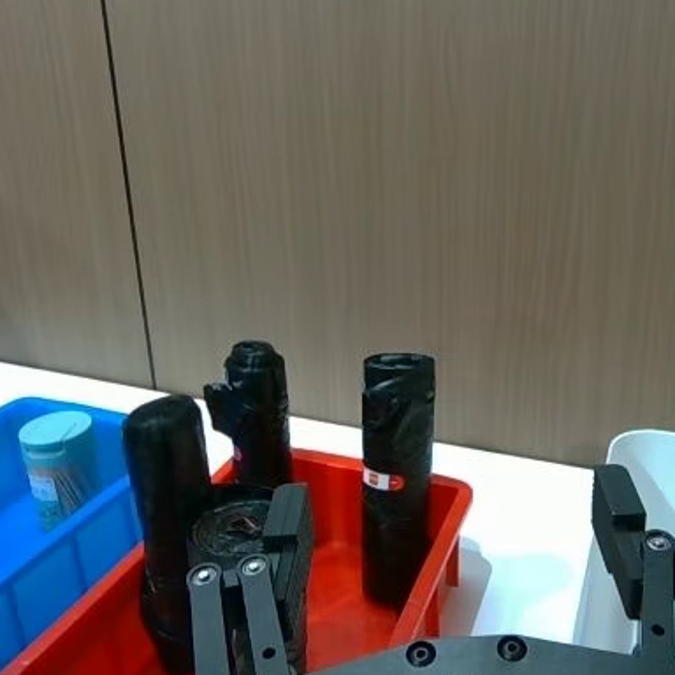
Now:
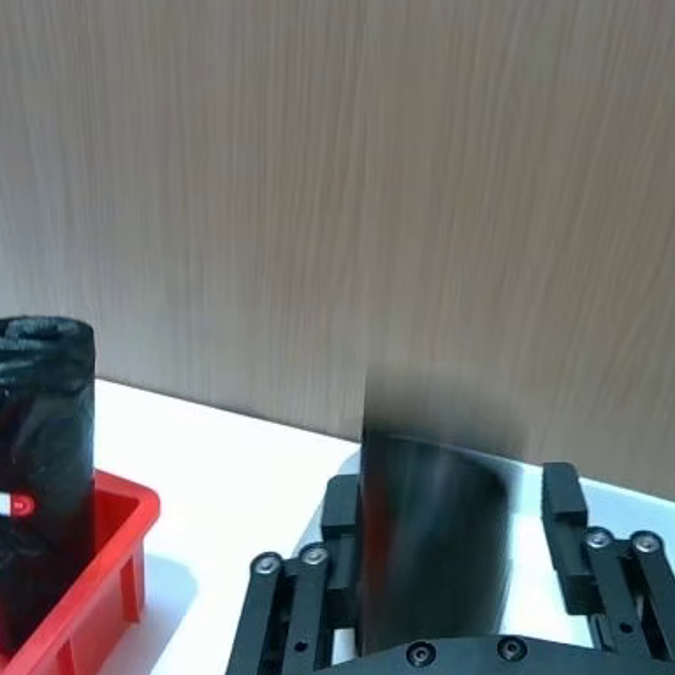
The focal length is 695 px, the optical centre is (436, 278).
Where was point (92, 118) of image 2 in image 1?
[371, 227]
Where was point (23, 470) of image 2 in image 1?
[399, 456]
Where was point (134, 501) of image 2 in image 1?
[456, 490]
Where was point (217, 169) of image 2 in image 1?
[465, 255]
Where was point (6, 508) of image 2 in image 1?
[385, 485]
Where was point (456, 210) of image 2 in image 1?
[655, 268]
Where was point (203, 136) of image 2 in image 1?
[455, 231]
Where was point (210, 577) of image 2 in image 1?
[496, 561]
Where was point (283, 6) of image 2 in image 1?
[517, 133]
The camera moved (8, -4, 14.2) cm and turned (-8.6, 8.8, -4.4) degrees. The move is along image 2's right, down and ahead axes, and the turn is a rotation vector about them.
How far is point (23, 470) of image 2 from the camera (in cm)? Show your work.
Match in image 1: (399, 456)
Lens distortion: small
With the camera's turn undone = (399, 456) rotated by (8.6, -8.8, 4.4) degrees = (283, 343)
Parallax in x = 283 - 23 = 260 px
Pixels from centre = 283 - 436 = -153 px
Depth = (focal length * move right - pixels from centre * move ahead) / parallax = (695 * 8 - (-153) * 14.2) / 260 = (5560 - (-2172.6)) / 260 = 7732.6 / 260 = 29.7 cm
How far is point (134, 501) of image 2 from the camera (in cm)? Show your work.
Match in image 1: (456, 490)
Lens distortion: small
With the camera's turn undone = (456, 490) rotated by (8.6, -8.8, 4.4) degrees = (338, 378)
Parallax in x = 338 - 134 = 204 px
Pixels from centre = 338 - 436 = -98 px
Depth = (focal length * move right - pixels from centre * move ahead) / parallax = (695 * 8 - (-98) * 14.2) / 204 = (5560 - (-1391.6)) / 204 = 6951.6 / 204 = 34.1 cm
